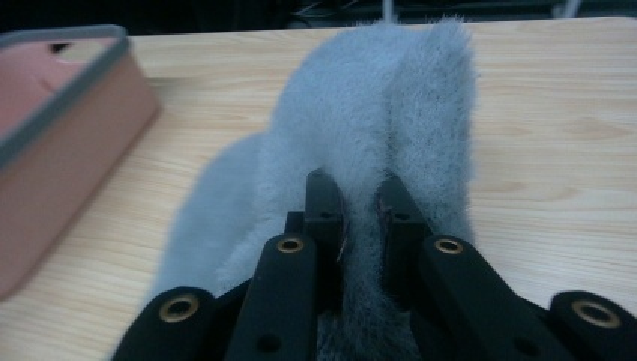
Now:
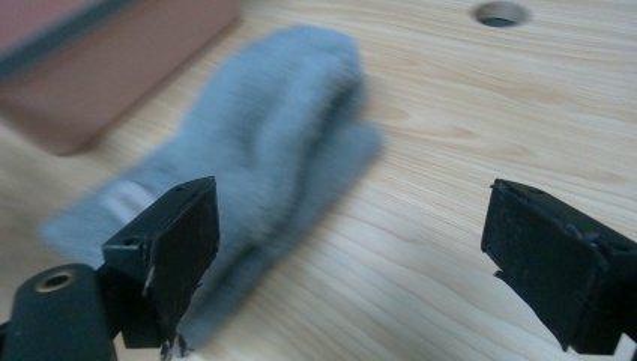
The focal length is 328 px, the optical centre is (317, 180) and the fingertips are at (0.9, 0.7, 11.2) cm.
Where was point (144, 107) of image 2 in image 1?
[79, 223]
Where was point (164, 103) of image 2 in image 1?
[100, 213]
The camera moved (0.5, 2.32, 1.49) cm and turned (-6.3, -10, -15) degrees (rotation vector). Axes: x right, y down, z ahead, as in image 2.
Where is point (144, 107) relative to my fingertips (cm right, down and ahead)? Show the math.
In image 1: (79, 223)
Lens distortion: small
With the camera's turn undone = (79, 223) rotated by (6.3, 10, 15) degrees = (158, 135)
Shift in y = 135 - 107 = 28 px
Pixels from centre = 135 - 180 = -45 px
Depth = (focal length · move down - pixels from centre · move ahead) / shift = (328 · 2.32 - (-45) · 1.49) / 28 = (760.96 - (-67.05)) / 28 = 828.01 / 28 = 29.6 cm
Right of the camera ≈ -15.8 cm
Down from the camera ≈ -6.6 cm
From the fingertips = (right, down, depth) - fingertips = (-15.8, -6.6, 29.6) - (0.9, 0.7, 11.2) = (-16.7, -7.3, 18.4) cm
Between the fingers? no
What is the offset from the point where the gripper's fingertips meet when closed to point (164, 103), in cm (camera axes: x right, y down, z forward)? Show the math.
In image 1: (100, 213)
Lens distortion: small
With the camera's turn undone = (100, 213) rotated by (6.3, 10, 15) degrees = (177, 131)
Shift in y = 131 - 103 = 28 px
Pixels from centre = 131 - 180 = -49 px
Depth = (focal length · move down - pixels from centre · move ahead) / shift = (328 · 2.32 - (-49) · 1.49) / 28 = (760.96 - (-73.01)) / 28 = 833.97 / 28 = 29.8 cm
Right of the camera ≈ -14.1 cm
Down from the camera ≈ -7.1 cm
From the fingertips = (right, down, depth) - fingertips = (-14.1, -7.1, 29.8) - (0.9, 0.7, 11.2) = (-15.0, -7.8, 18.6) cm
Between the fingers? no
